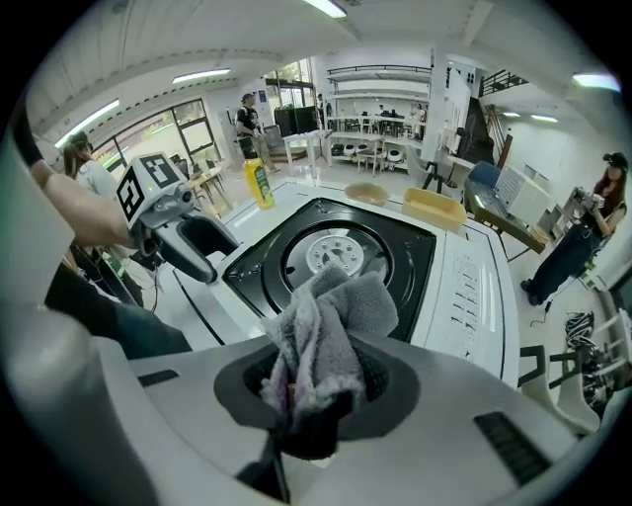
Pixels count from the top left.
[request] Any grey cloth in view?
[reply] yes
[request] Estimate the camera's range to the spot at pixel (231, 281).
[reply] ~173 mm
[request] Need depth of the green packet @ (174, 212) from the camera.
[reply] I can't tell, because I don't see any green packet.
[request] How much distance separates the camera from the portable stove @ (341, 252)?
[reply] ~187 mm
